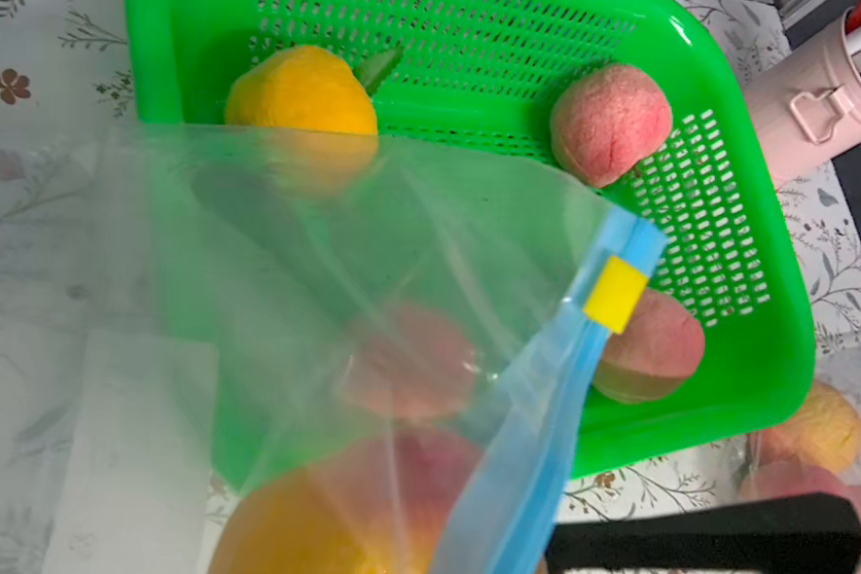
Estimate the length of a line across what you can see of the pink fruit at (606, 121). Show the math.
Physical size ~ 6.1 cm
Edges: (576, 81), (636, 161)
Size in the image = sqrt((636 - 576)**2 + (161 - 81)**2) = 100 px
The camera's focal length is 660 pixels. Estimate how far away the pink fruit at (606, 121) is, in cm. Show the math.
Distance = focal length * physical size / size in the image = 660 * 6.1 / 100 = 40.3 cm
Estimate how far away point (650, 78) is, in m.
0.422
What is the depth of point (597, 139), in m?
0.413
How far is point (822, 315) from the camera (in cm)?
58.7
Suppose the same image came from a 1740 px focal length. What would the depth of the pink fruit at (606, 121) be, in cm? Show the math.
Distance = focal length * physical size / size in the image = 1740 * 6.1 / 100 = 106.1 cm
